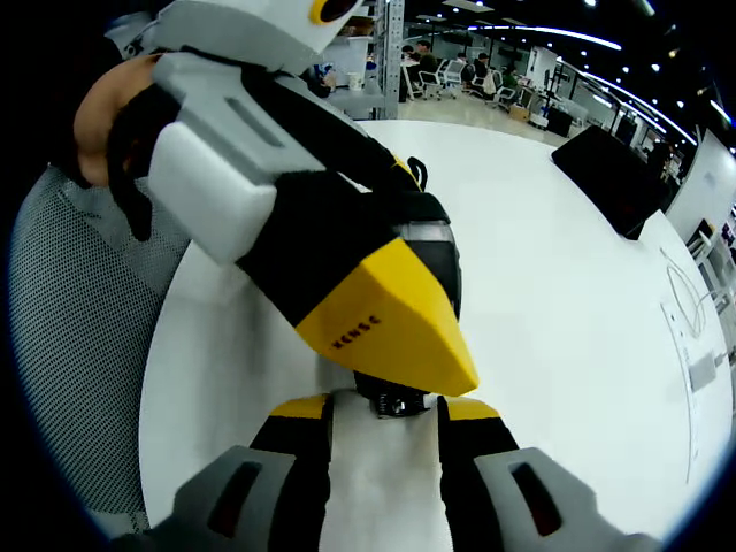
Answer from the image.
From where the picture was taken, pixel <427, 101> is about 321.0 cm away.
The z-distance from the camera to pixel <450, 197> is 23.7 cm.
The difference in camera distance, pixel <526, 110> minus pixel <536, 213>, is 267.2 cm.
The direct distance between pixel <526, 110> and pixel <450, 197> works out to 470.0 cm.
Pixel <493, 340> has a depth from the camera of 14.5 cm.
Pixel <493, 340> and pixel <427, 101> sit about 439.1 cm from each other.
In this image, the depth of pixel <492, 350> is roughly 14.2 cm.
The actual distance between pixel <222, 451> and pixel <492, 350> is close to 18.3 cm.
